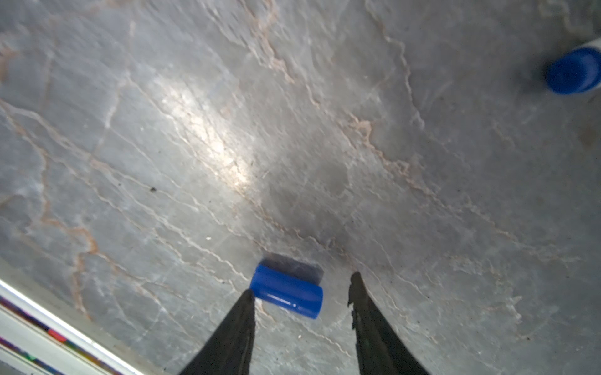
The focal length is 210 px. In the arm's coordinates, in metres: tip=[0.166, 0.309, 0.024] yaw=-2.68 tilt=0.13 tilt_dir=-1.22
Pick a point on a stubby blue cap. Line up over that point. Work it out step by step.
Stubby blue cap: at (285, 291)
Going straight down, the gripper lands at: (301, 293)
Offset right in the picture ≈ -0.007 m
Offset up in the picture ≈ 0.001 m
Picture right, in the arm's axes = (cos(yaw), sin(yaw)) = (cos(-2.68), sin(-2.68)) = (-0.895, -0.445)
Picture up, in the arm's axes = (-sin(yaw), cos(yaw)) = (0.445, -0.895)
Move = offset right × picture right + offset up × picture up = -0.007 × (-0.895, -0.445) + 0.001 × (0.445, -0.895) = (0.007, 0.002) m
Goal = tip + move = (0.166, 0.309) + (0.007, 0.002) = (0.173, 0.311) m
Length of the move = √(0.007² + 0.002²) = 0.007 m
Lined up before the move (within 0.02 m)? 0.007 < 0.02, so yes
